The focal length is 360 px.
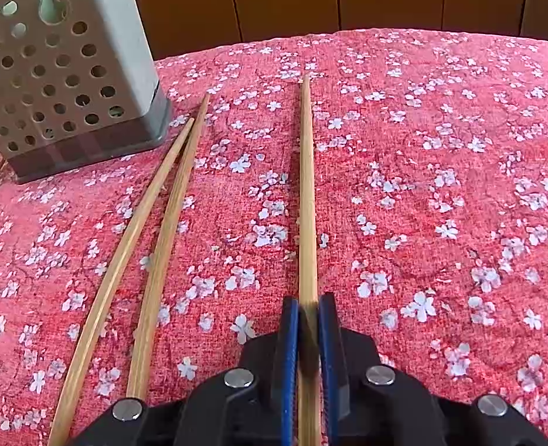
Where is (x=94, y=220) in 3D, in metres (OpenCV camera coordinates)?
(-0.097, -0.001, 0.177)

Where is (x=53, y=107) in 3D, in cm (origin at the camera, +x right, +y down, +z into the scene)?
(-13.6, -6.8, 18.2)

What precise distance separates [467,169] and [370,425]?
144 millimetres

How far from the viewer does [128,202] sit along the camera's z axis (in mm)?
182

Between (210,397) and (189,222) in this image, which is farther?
(189,222)

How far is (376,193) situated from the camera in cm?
16.1

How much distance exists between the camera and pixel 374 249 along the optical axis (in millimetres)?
142

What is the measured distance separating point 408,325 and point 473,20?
4.951 ft

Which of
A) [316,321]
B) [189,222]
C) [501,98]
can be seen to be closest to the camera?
[316,321]

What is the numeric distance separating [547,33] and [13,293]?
1852 mm

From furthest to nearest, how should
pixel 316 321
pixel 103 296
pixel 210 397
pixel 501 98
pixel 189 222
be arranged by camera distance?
pixel 501 98 > pixel 189 222 > pixel 103 296 > pixel 316 321 > pixel 210 397

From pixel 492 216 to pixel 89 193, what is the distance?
0.699ft

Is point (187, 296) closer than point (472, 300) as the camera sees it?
No

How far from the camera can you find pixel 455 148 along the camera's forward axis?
17.4cm

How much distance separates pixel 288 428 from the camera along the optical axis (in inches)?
2.50

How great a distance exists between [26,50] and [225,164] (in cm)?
13.6

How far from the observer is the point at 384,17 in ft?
3.83

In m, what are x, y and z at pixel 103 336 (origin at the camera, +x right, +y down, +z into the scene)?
(-0.072, 0.047, 0.134)

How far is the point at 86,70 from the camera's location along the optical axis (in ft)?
0.55

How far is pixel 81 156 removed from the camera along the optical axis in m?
0.21

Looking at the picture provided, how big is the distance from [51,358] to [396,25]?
1450 mm

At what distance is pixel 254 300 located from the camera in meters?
0.14

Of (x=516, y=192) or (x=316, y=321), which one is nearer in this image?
(x=316, y=321)
